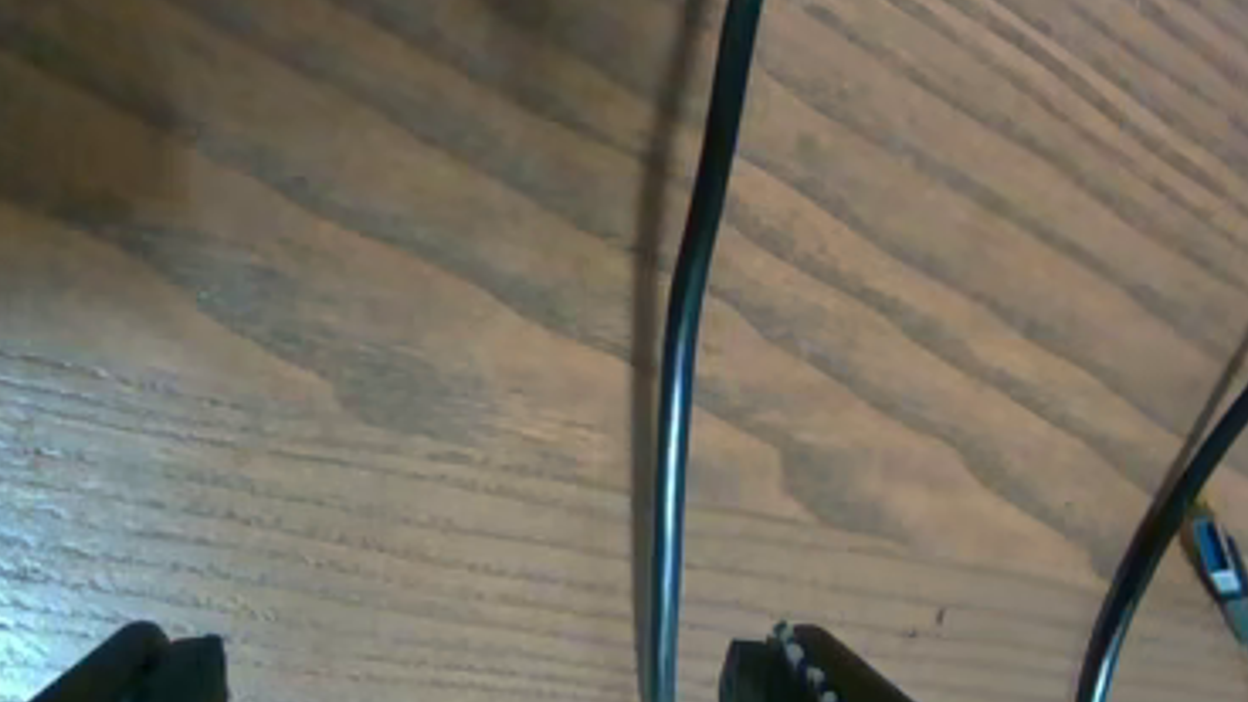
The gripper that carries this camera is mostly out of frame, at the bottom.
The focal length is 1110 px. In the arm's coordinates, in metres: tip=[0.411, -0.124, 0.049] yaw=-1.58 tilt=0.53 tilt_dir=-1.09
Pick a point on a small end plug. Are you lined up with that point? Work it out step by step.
Small end plug: at (1219, 574)
Where the gripper would land: (267, 469)
Offset right in the picture ≈ 0.216 m
Offset up in the picture ≈ -0.060 m
Picture right, in the arm's axes = (cos(yaw), sin(yaw)) = (cos(-1.58), sin(-1.58)) = (-0.009, -1.000)
Picture up, in the arm's axes = (-sin(yaw), cos(yaw)) = (1.000, -0.009)
Move = offset right × picture right + offset up × picture up = 0.216 × (-0.009, -1.000) + (-0.060) × (1.000, -0.009) = (-0.062, -0.215) m
Goal = tip + move = (0.411, -0.124) + (-0.062, -0.215) = (0.349, -0.339) m
Length of the move = √((-0.062)² + (-0.215)²) = 0.224 m
Lined up (within 0.02 m)? 0.224 ≥ 0.02, so no
